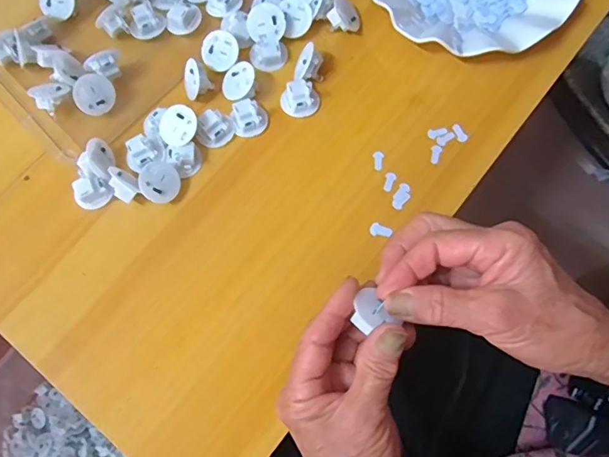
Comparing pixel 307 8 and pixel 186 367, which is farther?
pixel 307 8

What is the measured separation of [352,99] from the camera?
0.43m

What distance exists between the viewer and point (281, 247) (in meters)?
0.38

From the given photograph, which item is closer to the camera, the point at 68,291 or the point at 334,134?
the point at 68,291

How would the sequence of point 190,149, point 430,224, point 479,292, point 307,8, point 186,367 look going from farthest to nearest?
point 307,8 → point 190,149 → point 186,367 → point 430,224 → point 479,292

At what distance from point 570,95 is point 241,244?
891 millimetres

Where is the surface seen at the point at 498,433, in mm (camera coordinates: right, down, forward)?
(160, 170, 407)

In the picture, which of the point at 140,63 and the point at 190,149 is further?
the point at 140,63

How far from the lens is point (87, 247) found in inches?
14.71

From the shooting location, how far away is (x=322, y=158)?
1.343ft

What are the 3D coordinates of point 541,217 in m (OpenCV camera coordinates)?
(0.449, -0.019, 0.965)

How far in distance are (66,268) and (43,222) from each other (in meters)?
0.05

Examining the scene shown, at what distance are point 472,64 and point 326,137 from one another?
0.476ft

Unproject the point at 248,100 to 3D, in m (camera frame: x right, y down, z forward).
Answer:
(-0.047, -0.106, 0.403)

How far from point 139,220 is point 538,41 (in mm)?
367

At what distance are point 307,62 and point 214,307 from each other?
8.52 inches

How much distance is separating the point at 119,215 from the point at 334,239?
0.575ft

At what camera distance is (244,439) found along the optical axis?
33.7 cm

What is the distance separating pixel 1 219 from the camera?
1.225 ft

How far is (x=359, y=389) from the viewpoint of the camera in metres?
0.28

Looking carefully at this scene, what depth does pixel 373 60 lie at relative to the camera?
1.463ft

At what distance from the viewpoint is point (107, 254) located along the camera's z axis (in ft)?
1.22

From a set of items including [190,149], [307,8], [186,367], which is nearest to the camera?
[186,367]
